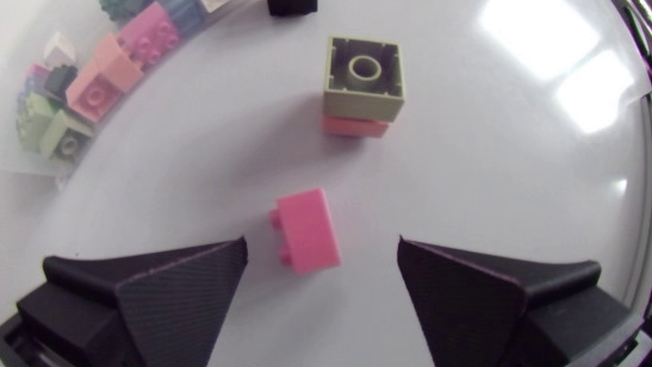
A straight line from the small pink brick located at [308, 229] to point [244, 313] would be 66 mm long.
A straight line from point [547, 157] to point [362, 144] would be 140 mm long.
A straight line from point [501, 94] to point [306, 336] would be 194 mm long.
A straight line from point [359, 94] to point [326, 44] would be 77 mm long.
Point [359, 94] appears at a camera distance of 97 mm.
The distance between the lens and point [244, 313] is 126 mm.
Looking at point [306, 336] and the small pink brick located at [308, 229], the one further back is point [306, 336].
